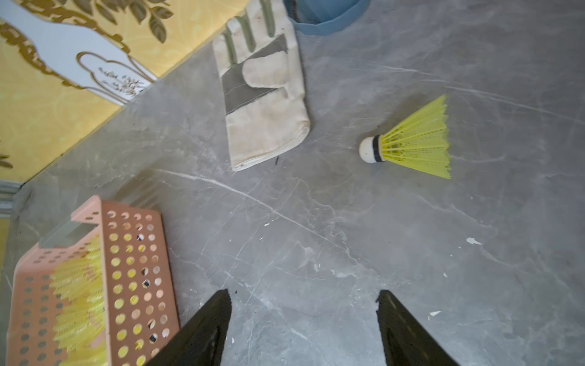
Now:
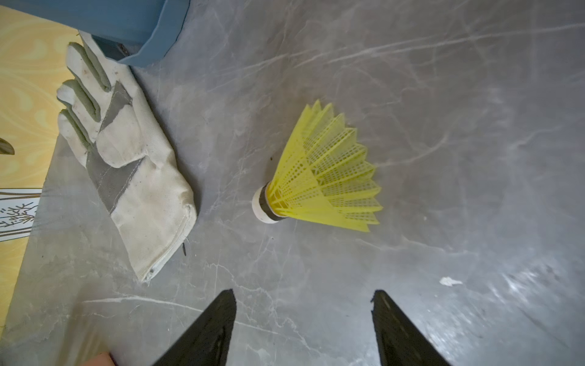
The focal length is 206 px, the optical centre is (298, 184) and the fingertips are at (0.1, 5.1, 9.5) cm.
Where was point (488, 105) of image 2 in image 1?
[536, 149]
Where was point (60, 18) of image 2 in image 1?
out of view
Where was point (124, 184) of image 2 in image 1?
[250, 99]
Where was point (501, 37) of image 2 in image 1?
[556, 115]
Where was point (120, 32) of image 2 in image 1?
[317, 8]
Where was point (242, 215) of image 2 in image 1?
[337, 153]
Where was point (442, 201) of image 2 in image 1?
[487, 191]
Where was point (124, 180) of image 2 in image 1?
[251, 97]
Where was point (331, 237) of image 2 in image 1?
[400, 189]
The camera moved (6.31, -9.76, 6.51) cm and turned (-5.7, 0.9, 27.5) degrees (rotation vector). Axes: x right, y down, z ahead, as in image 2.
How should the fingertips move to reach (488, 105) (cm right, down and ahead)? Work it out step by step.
In image 1: (536, 149)
Lens distortion: small
Corrected for the turn = (536, 149) rotated by (5.7, -0.9, -27.5) degrees = (491, 19)
Parallax in y = 19 − 105 = -86 px
Pixels from centre = 19 − 184 = -165 px
Depth = (focal length × move down − pixels from centre × move ahead) ÷ parallax = (206 × (-9.76) − (-165) × 6.51) ÷ (-86) = (-2010.56 − (-1074.15)) ÷ (-86) = -936.41 ÷ (-86) = 10.9 cm
Right of the camera ≈ 10.0 cm
Down from the camera ≈ -3.9 cm
Offset = (right, down, depth) − fingertips = (10.0, -3.9, 10.9) − (0.1, 5.1, 9.5) = (9.9, -9.0, 1.4) cm
Between the fingers? no
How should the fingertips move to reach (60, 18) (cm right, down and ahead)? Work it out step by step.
In image 1: out of view, so can't triangulate
Depth ≈ 14.9 cm
Right of the camera ≈ -17.3 cm
Down from the camera ≈ -11.2 cm
Offset = (right, down, depth) − fingertips = (-17.3, -11.2, 14.9) − (0.1, 5.1, 9.5) = (-17.4, -16.3, 5.4) cm
Between the fingers? no
